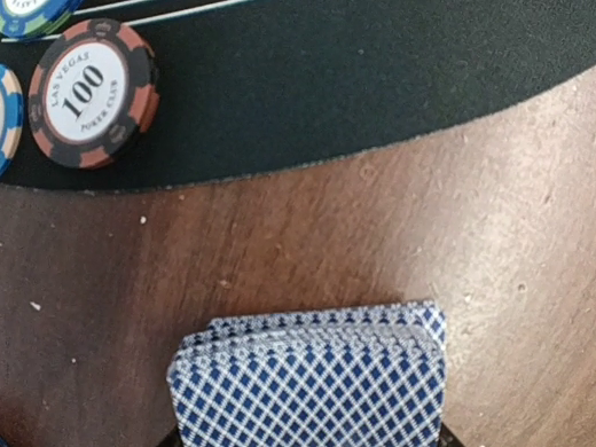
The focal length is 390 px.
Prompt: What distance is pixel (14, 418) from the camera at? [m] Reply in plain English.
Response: The camera is separated from pixel (14, 418) by 0.112 m.

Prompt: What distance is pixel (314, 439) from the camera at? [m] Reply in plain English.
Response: The camera is separated from pixel (314, 439) by 0.065 m.

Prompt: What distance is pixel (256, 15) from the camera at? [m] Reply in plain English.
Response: The camera is separated from pixel (256, 15) by 0.087 m.

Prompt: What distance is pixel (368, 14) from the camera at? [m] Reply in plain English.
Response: The camera is separated from pixel (368, 14) by 0.085 m.

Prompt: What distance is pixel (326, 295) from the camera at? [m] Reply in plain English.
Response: The camera is separated from pixel (326, 295) by 0.096 m.

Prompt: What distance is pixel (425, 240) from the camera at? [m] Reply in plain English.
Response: The camera is separated from pixel (425, 240) by 0.093 m.

